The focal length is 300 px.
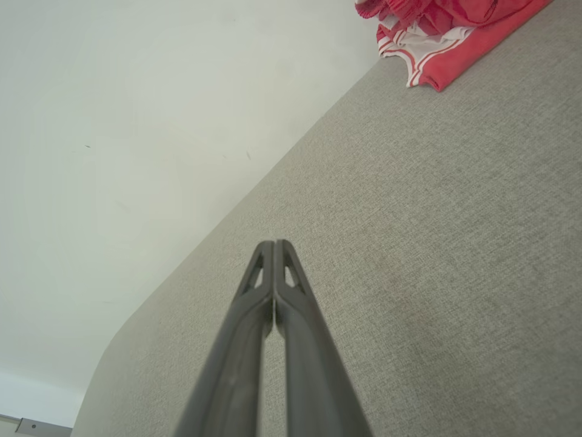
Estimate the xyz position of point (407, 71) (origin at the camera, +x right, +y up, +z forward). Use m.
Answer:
(0.113, 0.144, 0.293)

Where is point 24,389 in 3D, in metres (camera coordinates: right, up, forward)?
(-0.908, -0.585, 0.963)

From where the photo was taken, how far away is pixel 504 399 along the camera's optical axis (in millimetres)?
119

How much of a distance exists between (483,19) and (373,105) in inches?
4.34

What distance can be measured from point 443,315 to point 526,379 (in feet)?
0.133

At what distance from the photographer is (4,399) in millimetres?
918

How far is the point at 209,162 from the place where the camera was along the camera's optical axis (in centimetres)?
59.1

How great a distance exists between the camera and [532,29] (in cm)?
20.2

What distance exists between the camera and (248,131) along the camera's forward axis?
1.850 feet

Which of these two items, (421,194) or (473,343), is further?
(421,194)

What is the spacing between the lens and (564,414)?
0.104 metres

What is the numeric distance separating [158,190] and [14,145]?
0.889 ft

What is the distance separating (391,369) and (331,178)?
0.559 ft

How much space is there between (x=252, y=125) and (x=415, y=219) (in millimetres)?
434

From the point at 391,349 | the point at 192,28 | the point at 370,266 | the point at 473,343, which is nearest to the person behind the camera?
the point at 473,343

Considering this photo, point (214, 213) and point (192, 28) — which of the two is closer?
point (192, 28)

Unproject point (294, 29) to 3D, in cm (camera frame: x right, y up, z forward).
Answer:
(0.6, 30.3, 47.7)

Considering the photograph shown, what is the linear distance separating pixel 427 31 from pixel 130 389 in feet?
1.690

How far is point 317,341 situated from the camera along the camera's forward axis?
0.066 m

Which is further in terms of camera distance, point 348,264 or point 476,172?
point 348,264

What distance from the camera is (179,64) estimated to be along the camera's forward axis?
488 mm

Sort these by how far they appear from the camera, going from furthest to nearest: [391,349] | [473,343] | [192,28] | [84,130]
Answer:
[84,130] > [192,28] > [391,349] > [473,343]

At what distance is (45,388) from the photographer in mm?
999
